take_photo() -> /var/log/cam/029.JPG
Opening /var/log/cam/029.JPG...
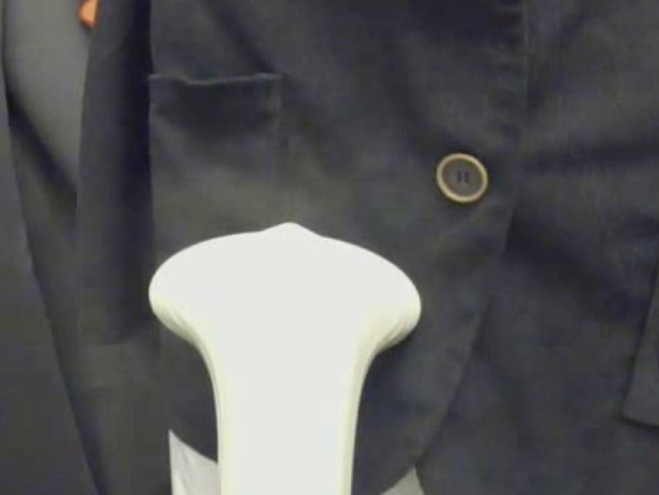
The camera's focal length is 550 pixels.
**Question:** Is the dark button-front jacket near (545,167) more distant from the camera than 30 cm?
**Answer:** no

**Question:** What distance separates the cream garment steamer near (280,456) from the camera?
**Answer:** 12.2 cm

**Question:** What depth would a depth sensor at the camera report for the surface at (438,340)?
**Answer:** 23.7 cm

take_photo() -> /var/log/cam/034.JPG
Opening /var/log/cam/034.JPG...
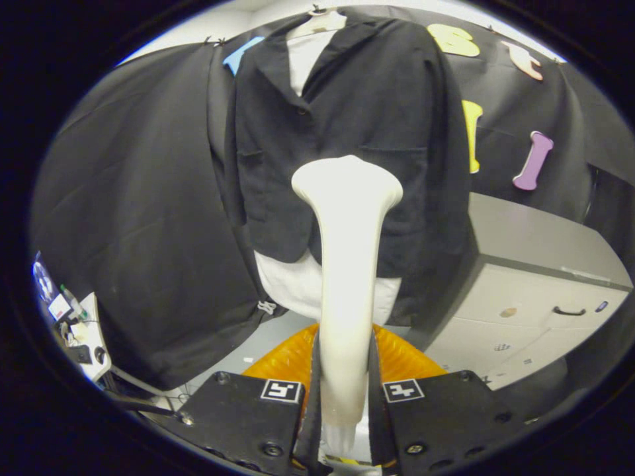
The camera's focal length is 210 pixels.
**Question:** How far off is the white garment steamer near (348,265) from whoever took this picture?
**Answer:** 13.1 cm

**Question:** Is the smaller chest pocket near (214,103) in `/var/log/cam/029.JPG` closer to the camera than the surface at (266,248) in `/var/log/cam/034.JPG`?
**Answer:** yes

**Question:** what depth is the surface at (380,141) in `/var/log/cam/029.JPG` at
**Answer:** 24.4 cm

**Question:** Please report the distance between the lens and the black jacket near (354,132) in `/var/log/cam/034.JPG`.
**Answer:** 27.1 cm

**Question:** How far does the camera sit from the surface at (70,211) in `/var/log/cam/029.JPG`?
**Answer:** 85.8 cm

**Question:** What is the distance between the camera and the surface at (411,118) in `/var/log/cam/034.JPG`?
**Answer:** 23.2 cm

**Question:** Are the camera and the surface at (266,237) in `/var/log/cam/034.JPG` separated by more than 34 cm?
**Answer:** yes

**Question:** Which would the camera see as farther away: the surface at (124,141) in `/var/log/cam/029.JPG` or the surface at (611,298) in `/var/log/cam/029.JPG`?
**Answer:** the surface at (124,141) in `/var/log/cam/029.JPG`

